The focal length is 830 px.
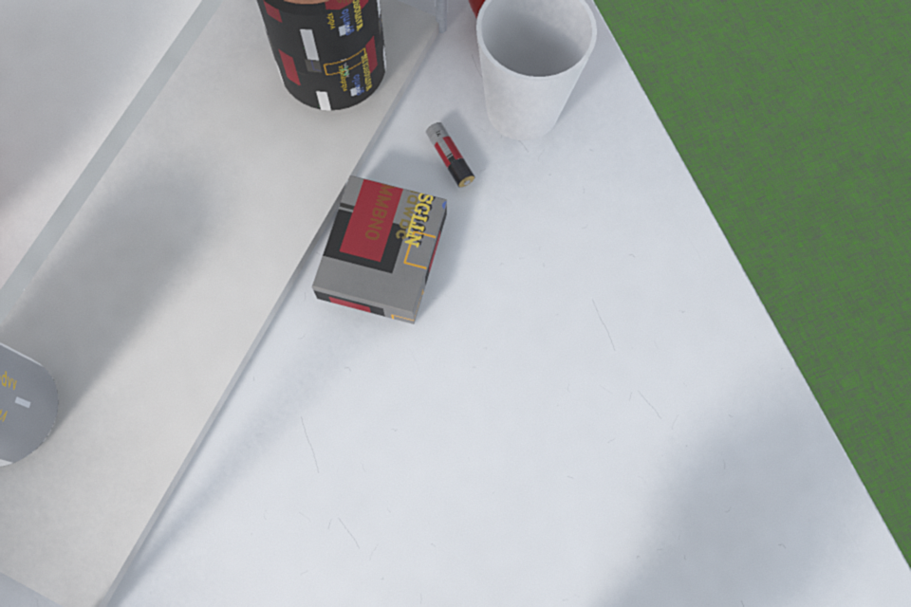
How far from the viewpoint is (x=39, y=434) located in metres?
0.523

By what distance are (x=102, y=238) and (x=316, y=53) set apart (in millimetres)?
200

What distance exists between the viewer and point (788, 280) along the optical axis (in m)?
1.418

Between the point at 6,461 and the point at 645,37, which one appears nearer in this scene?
the point at 6,461

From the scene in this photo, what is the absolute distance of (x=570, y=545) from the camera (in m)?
0.532

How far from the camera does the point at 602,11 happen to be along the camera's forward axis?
62.23 inches

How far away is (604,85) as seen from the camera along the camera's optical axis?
0.638m

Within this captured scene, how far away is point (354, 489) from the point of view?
54.1cm

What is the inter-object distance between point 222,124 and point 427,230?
6.97 inches

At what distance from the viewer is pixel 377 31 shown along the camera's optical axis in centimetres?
56.2

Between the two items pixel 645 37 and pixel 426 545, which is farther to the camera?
pixel 645 37

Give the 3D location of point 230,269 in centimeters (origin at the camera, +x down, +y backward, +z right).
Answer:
(-2.3, -57.4, -15.6)

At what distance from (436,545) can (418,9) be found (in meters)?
0.400

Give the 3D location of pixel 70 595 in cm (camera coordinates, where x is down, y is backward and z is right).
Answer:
(17.9, -50.8, -23.5)

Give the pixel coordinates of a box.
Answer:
(381, 249)

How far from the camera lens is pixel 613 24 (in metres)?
1.572

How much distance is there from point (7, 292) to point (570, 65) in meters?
0.413

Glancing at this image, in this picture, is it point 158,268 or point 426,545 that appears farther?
point 158,268
